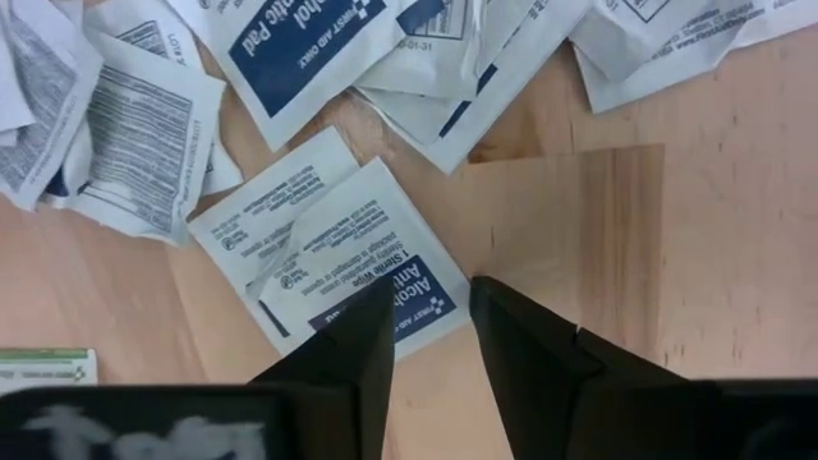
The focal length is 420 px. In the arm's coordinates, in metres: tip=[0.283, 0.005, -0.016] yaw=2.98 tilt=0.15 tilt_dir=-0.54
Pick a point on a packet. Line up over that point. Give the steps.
Packet: pixel (362, 237)
Spot straight below the gripper: (446, 298)
Gap right in the picture ≈ -0.022 m
Gap up in the picture ≈ 0.017 m
Picture right, in the arm's axes = (cos(yaw), sin(yaw)) = (cos(2.98), sin(2.98)) = (-0.987, 0.161)
Picture up, in the arm's axes = (-sin(yaw), cos(yaw)) = (-0.161, -0.987)
Move = gap right * picture right + gap up * picture up = -0.022 * (-0.987, 0.161) + 0.017 * (-0.161, -0.987) = (0.019, -0.020) m
Target = tip + move = (0.283, 0.005) + (0.019, -0.020) = (0.302, -0.015) m
Length of the move = sqrt(0.019^2 + (-0.020)^2) = 0.028 m
Lined up before moving (within 0.02 m)? 0.028 >= 0.02, so no
